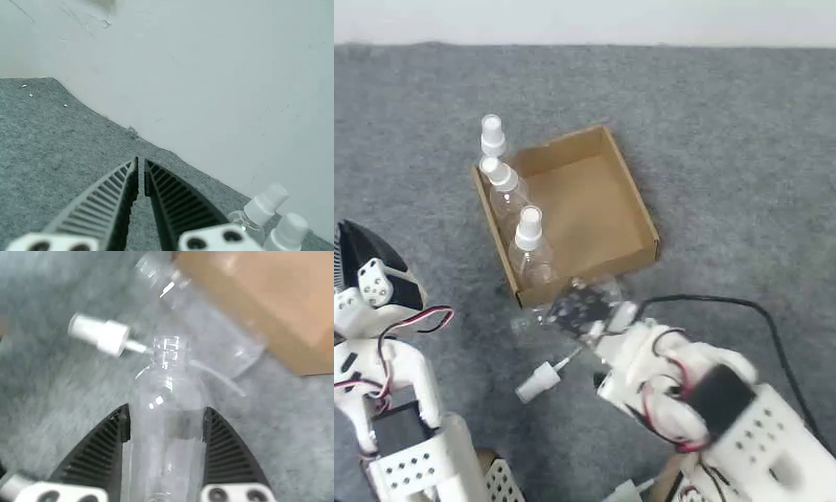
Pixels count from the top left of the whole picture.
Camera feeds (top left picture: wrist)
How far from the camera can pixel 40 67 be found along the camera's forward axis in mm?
546

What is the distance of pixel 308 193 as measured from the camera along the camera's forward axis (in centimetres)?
45.5

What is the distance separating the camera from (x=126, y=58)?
0.481 metres

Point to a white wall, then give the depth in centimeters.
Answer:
(209, 79), 44.4 centimeters

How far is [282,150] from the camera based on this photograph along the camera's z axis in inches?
17.54

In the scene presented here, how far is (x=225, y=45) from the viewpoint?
41.8 centimetres

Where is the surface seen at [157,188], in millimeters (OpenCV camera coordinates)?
(-3, 29, 109)

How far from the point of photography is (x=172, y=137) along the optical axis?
505mm

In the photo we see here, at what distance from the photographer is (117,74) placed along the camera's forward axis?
0.496 meters

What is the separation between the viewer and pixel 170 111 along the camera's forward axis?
1.597 feet

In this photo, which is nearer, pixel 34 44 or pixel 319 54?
pixel 319 54

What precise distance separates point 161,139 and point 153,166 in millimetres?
388

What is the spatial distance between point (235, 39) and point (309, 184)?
0.989ft

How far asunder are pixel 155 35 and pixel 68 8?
0.629ft

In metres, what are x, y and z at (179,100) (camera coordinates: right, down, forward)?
(0.030, -0.048, 0.475)

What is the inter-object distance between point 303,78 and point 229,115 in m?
0.135
